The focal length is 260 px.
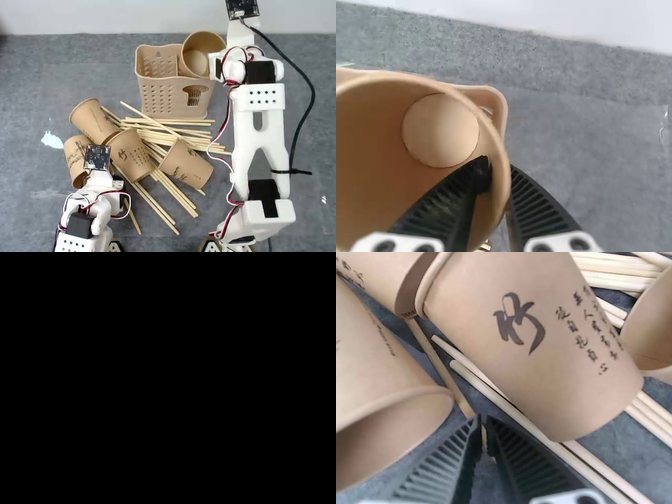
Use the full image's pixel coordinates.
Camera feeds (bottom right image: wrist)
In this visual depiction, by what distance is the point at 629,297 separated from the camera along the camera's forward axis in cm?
16.1

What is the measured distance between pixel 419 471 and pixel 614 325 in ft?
0.418

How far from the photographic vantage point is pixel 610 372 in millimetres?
97

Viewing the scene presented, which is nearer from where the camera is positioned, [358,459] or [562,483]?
[562,483]

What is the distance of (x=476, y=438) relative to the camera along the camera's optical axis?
12.3 centimetres

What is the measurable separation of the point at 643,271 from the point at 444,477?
157mm

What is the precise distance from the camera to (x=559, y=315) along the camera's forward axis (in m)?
0.088

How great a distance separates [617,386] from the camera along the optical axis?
0.098m

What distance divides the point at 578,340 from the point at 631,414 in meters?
0.079

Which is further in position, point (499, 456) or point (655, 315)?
point (655, 315)

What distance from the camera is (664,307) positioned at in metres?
0.155

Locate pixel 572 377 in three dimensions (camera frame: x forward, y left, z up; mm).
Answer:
(95, -25, 0)

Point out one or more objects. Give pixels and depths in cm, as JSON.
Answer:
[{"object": "printed cup", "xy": [531, 339], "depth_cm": 9.0}]

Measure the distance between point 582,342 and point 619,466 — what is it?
0.304ft

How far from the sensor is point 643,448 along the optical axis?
15.3 cm

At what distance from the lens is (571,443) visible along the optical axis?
141mm

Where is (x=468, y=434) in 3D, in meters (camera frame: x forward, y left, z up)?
(0.117, 0.016, -0.026)
